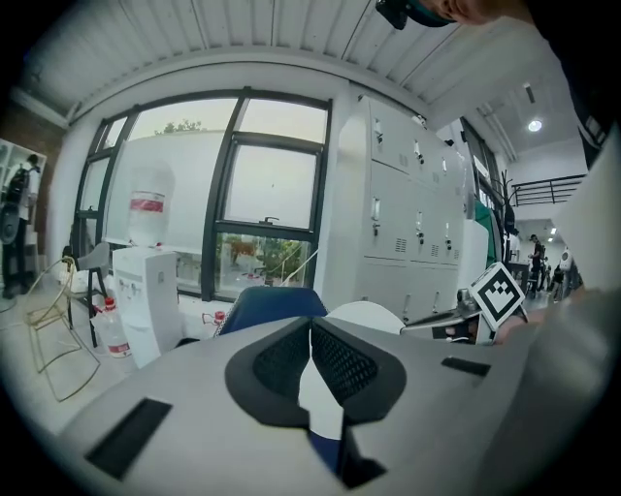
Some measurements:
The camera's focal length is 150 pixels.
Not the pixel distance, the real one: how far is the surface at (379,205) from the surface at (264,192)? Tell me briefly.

I get 101.5 cm.

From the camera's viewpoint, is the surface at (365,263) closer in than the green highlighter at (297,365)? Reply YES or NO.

There isn't a green highlighter in this view.

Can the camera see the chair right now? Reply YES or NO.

YES

